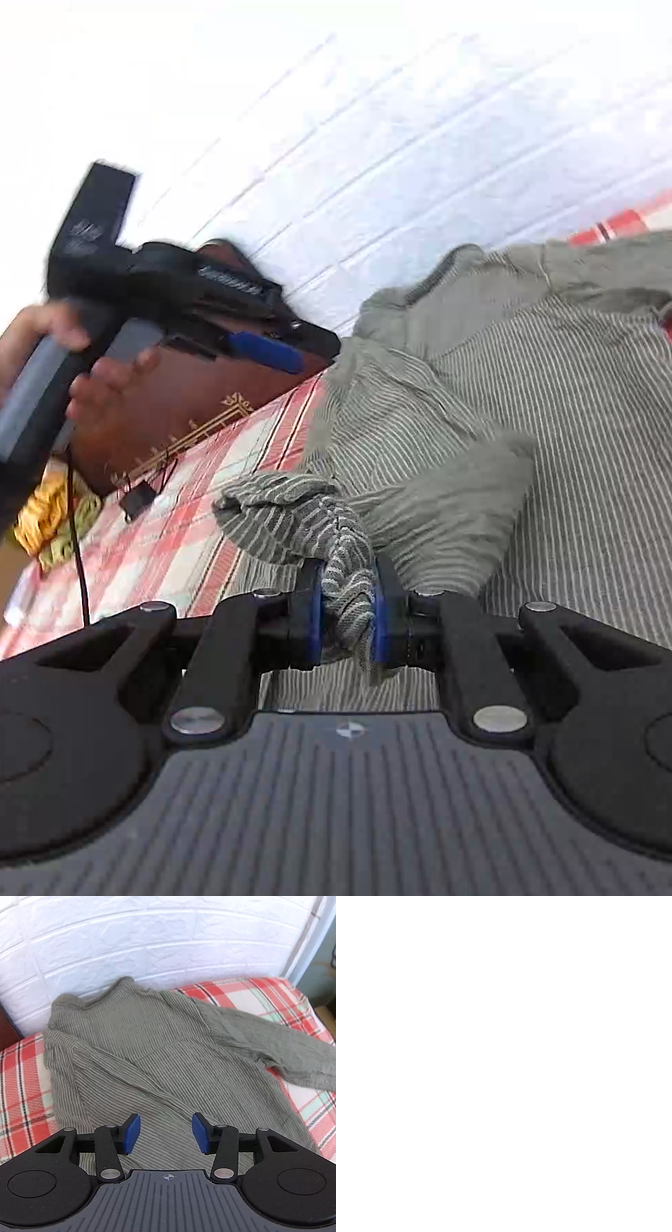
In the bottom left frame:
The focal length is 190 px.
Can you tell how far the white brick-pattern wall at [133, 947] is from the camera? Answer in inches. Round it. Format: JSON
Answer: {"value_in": 12}
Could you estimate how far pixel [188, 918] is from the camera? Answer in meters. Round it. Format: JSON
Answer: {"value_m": 0.29}
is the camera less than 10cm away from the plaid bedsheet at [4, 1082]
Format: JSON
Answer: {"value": false}
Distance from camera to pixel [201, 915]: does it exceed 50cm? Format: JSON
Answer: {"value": false}
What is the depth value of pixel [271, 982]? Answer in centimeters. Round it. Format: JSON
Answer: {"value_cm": 45}
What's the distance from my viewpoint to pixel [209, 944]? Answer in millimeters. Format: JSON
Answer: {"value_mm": 362}
